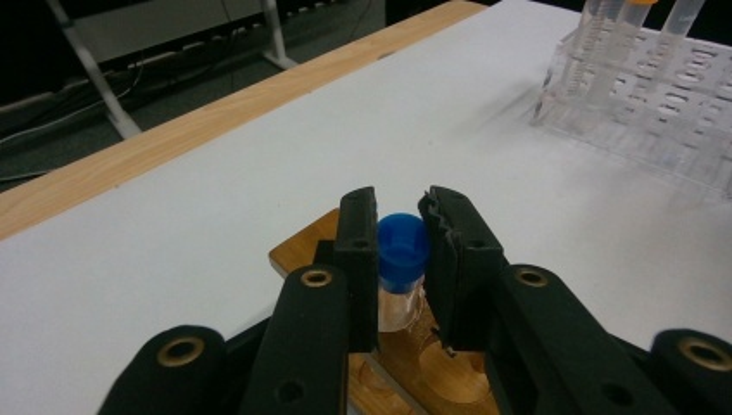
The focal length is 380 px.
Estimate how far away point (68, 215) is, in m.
0.281
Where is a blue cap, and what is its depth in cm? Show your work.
Pixel: (403, 232)
Opposite edges: (403, 213), (403, 293)
Size in the image = 293 - 213 = 80 px
Physical size ~ 1.9 cm
Depth = focal length * physical size / size in the image = 380 * 1.9 / 80 = 9.0 cm
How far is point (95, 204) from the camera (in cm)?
28.7
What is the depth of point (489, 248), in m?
0.071
